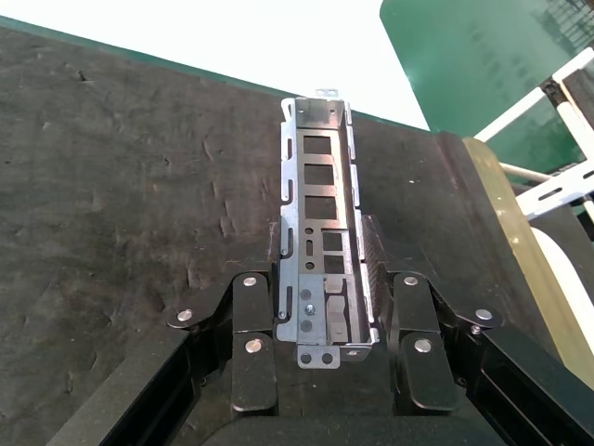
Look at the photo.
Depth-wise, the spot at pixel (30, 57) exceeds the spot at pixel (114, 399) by 99 mm.
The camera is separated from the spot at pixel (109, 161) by 171 mm.
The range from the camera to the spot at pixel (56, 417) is 117 mm.
